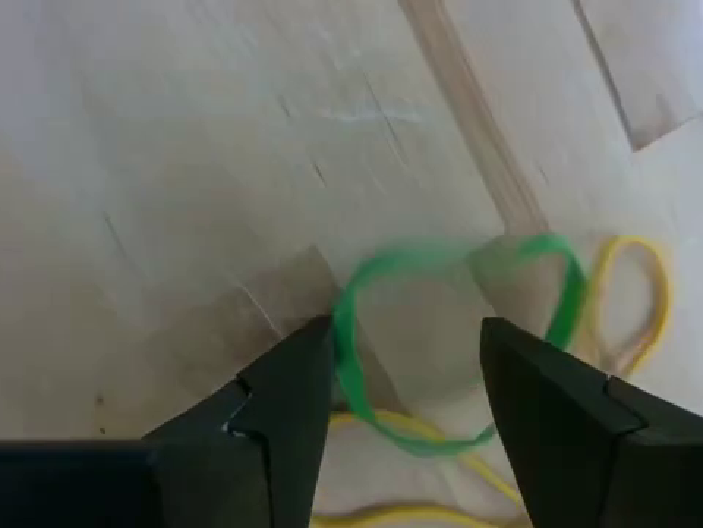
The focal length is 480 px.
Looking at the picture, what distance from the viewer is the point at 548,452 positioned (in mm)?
76

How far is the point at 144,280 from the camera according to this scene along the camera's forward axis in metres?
0.101

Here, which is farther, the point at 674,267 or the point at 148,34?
the point at 674,267

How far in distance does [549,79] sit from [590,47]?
1.5 centimetres

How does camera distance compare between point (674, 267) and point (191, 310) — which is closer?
point (191, 310)

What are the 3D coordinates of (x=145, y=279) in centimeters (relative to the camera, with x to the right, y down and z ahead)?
(-4.3, 0.3, 10.1)

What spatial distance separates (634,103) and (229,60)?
0.104m

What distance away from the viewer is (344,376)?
0.111 metres

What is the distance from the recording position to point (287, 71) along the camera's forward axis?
0.105m

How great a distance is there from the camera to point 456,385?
11.7 centimetres

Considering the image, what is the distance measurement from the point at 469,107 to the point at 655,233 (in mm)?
64

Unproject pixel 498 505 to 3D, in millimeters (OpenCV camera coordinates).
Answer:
(38, 62, 121)

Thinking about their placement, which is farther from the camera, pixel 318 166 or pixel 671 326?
pixel 671 326

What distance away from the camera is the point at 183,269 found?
0.337ft

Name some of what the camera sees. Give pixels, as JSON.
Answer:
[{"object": "yellow band", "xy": [633, 299]}]

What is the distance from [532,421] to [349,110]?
0.075 m

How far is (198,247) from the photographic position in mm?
103

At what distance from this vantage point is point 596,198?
0.122 m
